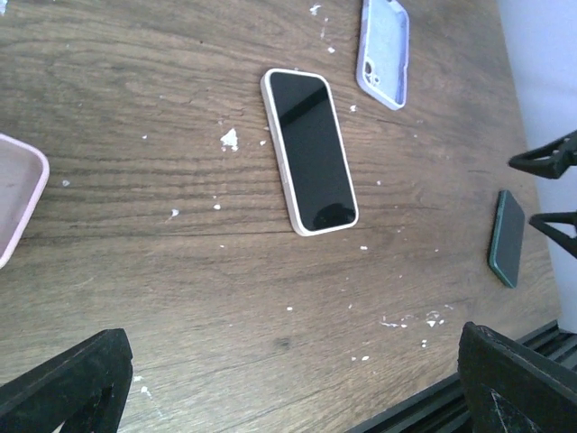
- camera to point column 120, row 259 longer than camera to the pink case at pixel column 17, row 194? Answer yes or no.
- yes
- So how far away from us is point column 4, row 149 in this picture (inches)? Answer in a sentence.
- From the viewpoint of this photo, point column 4, row 149 is 7.7 in away.
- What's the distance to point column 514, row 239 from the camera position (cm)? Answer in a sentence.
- Point column 514, row 239 has a depth from the camera of 53.7 cm.
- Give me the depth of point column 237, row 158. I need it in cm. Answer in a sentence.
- The range from the camera to point column 237, row 158 is 28.9 cm.
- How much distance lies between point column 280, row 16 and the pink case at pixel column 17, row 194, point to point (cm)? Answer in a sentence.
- In the real scene, point column 280, row 16 and the pink case at pixel column 17, row 194 are separated by 27.8 cm, point to point.
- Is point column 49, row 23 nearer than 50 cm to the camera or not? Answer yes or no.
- yes
